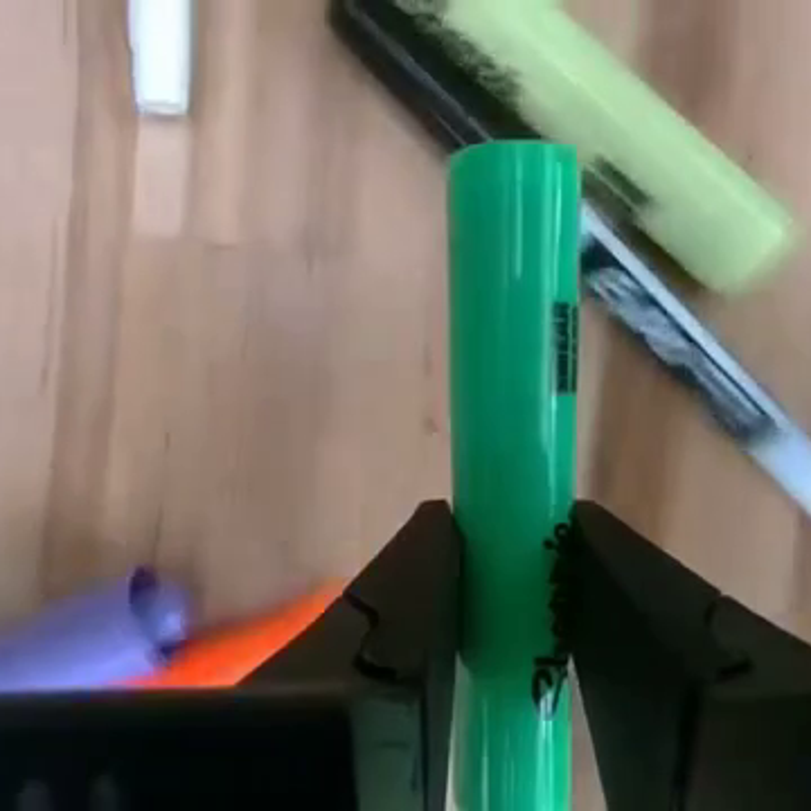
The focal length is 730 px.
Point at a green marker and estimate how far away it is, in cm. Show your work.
Position in the image: (514, 192)
Opposite edges: (453, 476), (573, 476)
Size in the image = 573 - 453 = 120 px
Real size ≈ 1.6 cm
Depth = focal length × real size / size in the image = 730 × 1.6 / 120 = 9.7 cm
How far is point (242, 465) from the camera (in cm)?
13.1
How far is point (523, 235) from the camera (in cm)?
9.2
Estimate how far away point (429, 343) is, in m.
0.13
